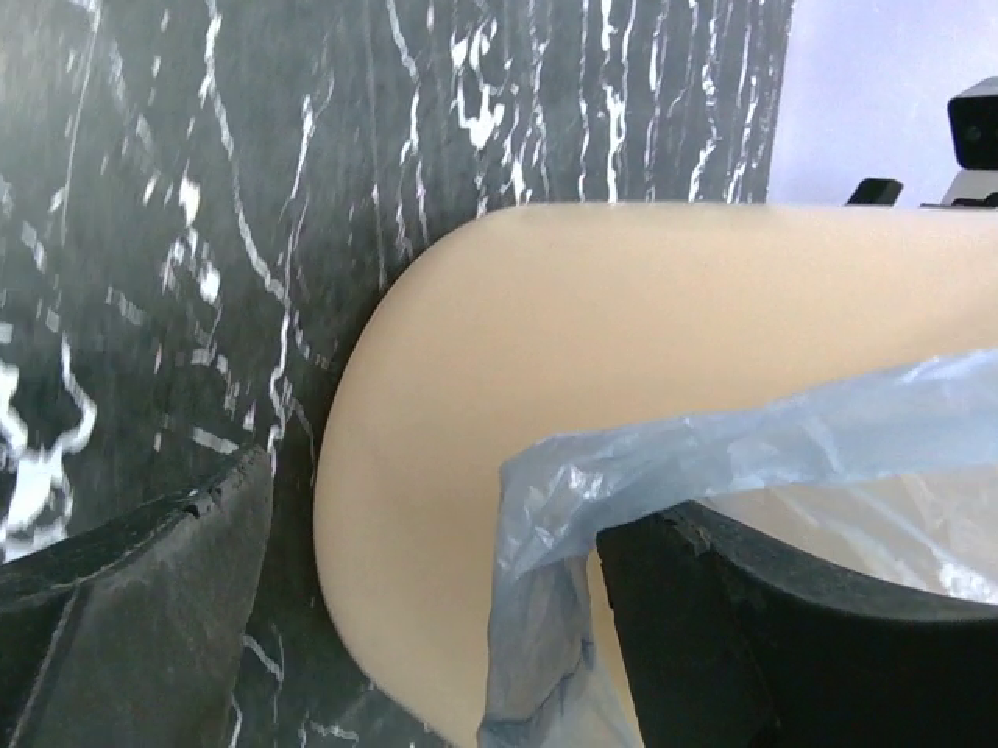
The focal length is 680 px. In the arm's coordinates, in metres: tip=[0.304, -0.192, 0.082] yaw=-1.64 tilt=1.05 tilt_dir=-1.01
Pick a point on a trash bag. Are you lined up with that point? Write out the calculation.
Trash bag: pixel (990, 468)
Going straight down, the gripper lands at: (429, 460)
Gap right in the image ~ 0.028 m
Gap up in the image ~ 0.015 m
Image right, in the arm's axes = (cos(yaw), sin(yaw)) = (cos(-1.64), sin(-1.64)) = (-0.069, -0.998)
Image up, in the arm's axes = (-sin(yaw), cos(yaw)) = (0.998, -0.069)
Move = gap right * image right + gap up * image up = 0.028 * (-0.069, -0.998) + 0.015 * (0.998, -0.069) = (0.013, -0.029) m
Goal = tip + move = (0.304, -0.192) + (0.013, -0.029) = (0.317, -0.221) m
Distance to move = sqrt(0.013**2 + (-0.029)**2) = 0.032 m
Lined up (within 0.02 m)? 0.032 >= 0.02, so no
